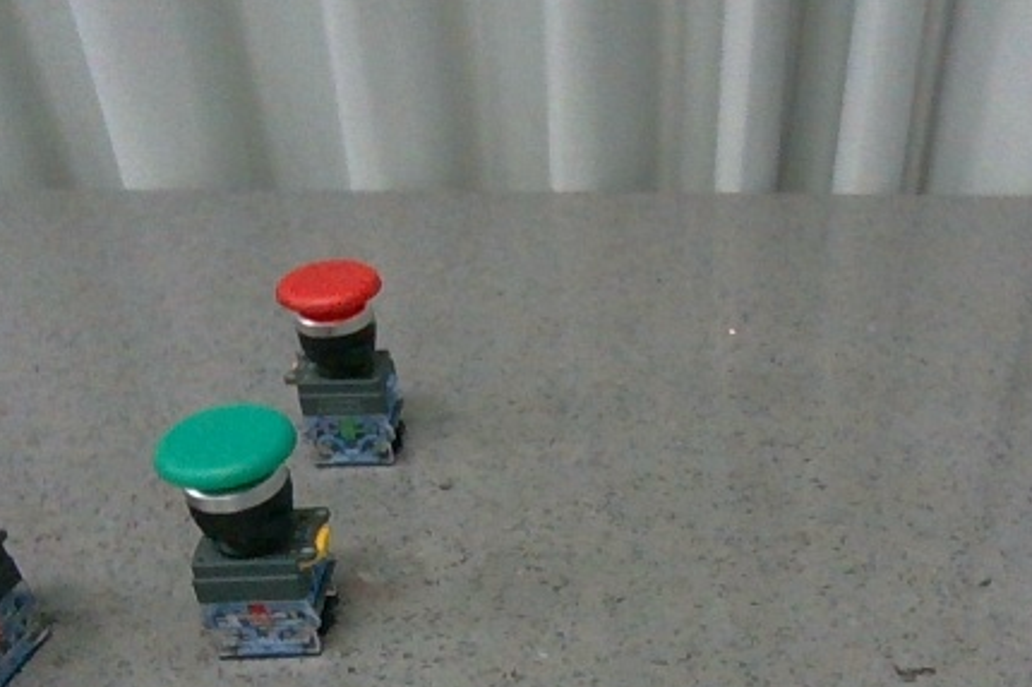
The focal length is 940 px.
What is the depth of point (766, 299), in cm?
52.0
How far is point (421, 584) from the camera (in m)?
0.33
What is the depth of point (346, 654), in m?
0.30
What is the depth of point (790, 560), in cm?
34.0
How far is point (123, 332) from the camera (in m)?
0.47
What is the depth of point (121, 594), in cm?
32.1
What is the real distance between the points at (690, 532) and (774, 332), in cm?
16.9
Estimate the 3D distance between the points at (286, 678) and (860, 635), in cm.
18.4
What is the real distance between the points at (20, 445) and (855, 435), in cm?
35.4
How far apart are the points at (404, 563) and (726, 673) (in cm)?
12.3
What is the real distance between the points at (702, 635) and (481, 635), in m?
0.07
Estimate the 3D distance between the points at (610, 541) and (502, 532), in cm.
4.1
